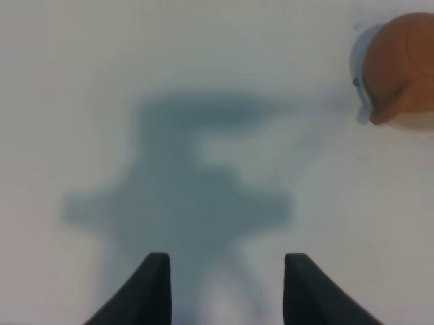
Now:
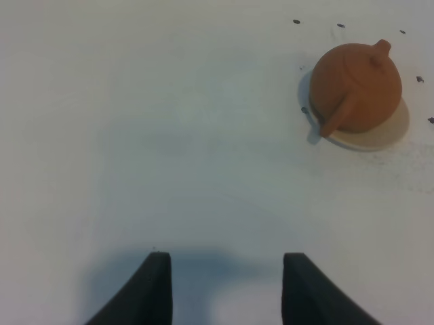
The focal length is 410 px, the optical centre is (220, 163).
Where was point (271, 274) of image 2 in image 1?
hidden
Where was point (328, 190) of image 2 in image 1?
[376, 183]
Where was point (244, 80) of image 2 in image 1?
[288, 44]
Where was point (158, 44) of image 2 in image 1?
out of view
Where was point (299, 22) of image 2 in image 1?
out of view
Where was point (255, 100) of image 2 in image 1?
[299, 71]
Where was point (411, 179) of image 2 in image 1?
out of view
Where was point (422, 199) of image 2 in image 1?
out of view
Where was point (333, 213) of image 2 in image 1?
[379, 210]
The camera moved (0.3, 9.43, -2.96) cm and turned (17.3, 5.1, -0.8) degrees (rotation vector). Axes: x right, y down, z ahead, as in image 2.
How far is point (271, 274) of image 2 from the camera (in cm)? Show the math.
Same point in image 1: hidden, so can't triangulate
Depth by eye ≈ 30.4 cm
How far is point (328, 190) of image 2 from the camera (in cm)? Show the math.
Same point in image 1: (376, 183)
Lens distortion: small
With the camera's turn undone = (376, 183) rotated by (-17.3, -5.1, 0.8) degrees = (342, 312)
Parallax in y = 312 - 190 = 122 px
Pixels from centre = 312 - 163 = 149 px
Depth = (focal length * move down - pixels from centre * move ahead) / parallax = (410 * 9.43 - 149 * (-2.96)) / 122 = (3866.3 - (-441.04)) / 122 = 4307.34 / 122 = 35.3 cm
